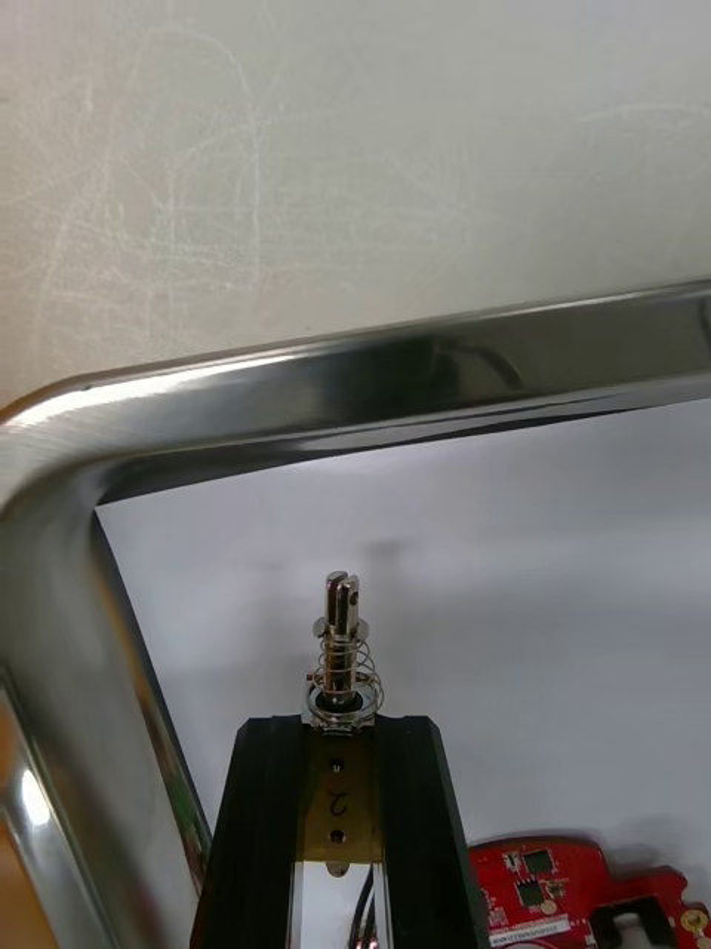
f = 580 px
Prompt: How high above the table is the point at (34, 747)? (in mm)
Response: 26

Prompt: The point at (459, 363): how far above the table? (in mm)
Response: 31

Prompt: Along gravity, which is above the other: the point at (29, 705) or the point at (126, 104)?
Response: point at (29, 705)

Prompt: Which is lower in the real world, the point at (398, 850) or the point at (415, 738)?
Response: point at (415, 738)

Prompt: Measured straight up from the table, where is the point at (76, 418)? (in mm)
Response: 30

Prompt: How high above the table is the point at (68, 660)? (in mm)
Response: 17

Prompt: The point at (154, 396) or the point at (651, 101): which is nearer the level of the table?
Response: point at (651, 101)

